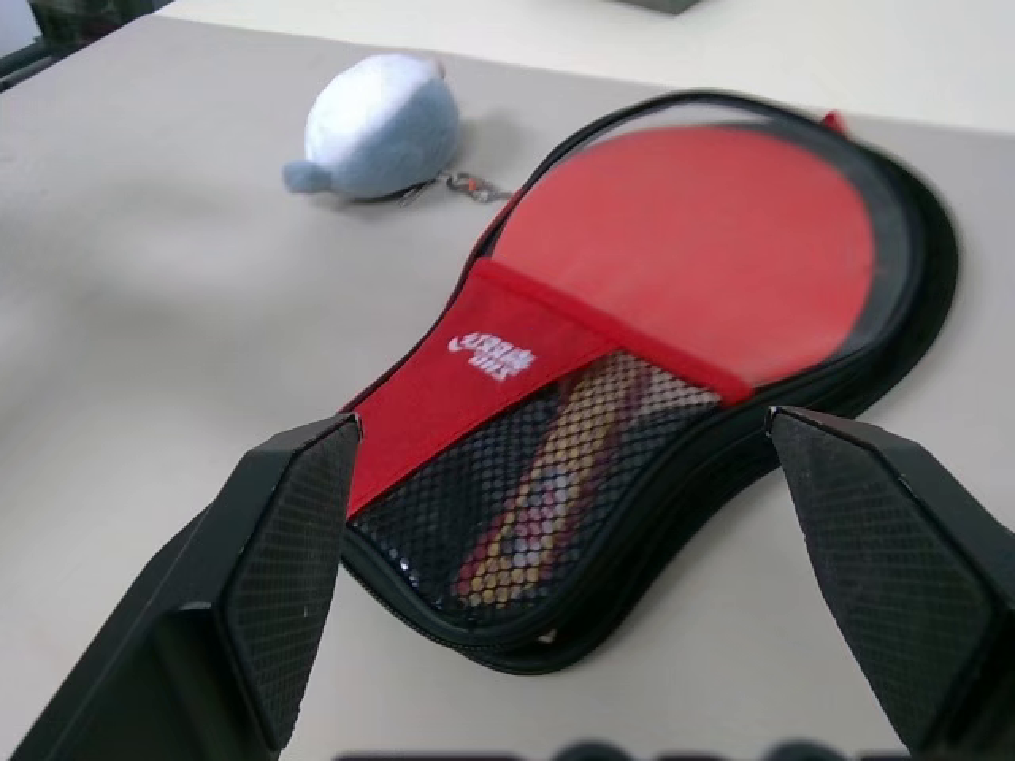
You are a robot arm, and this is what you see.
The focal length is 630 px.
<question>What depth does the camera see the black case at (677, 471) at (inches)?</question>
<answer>8.0 inches</answer>
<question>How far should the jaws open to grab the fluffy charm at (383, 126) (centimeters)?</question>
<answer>7.6 centimeters</answer>
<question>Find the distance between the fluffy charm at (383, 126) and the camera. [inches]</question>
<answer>12.1 inches</answer>
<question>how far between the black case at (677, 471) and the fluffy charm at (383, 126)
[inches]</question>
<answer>8.6 inches</answer>
